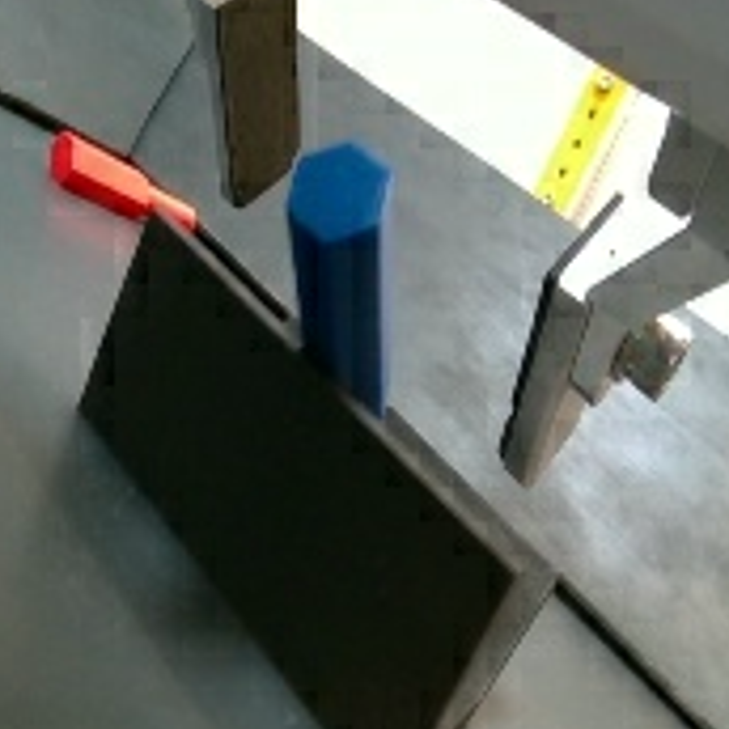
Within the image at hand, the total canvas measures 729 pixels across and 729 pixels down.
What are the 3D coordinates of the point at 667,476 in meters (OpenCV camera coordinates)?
(0.173, 0.049, 0.383)

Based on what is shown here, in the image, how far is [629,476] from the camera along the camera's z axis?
38.2 centimetres

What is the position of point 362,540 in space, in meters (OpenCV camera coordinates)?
(-0.001, 0.029, 0.145)

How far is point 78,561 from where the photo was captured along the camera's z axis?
138mm

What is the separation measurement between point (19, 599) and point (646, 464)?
0.351 m

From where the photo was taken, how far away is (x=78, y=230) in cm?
31.5

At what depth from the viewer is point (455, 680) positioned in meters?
0.134

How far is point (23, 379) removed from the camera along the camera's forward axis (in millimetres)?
181

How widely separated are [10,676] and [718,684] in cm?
32.9

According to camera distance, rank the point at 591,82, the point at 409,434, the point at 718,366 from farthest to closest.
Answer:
the point at 591,82
the point at 718,366
the point at 409,434

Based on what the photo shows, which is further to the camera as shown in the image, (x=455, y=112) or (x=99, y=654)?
(x=455, y=112)

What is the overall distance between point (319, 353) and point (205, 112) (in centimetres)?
43.0

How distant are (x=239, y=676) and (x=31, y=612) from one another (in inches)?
1.77

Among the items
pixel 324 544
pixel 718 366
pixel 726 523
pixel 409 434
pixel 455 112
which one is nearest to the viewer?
pixel 324 544

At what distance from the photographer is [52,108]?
445mm

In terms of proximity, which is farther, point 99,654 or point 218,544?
point 218,544

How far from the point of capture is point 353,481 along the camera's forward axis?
0.147 meters

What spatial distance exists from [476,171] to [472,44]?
0.501 ft

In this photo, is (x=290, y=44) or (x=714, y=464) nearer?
(x=290, y=44)

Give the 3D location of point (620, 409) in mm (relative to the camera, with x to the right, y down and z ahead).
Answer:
(155, 21, 406)

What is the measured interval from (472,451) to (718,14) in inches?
12.97

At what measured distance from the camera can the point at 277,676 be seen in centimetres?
15.1

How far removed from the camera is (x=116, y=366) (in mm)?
183
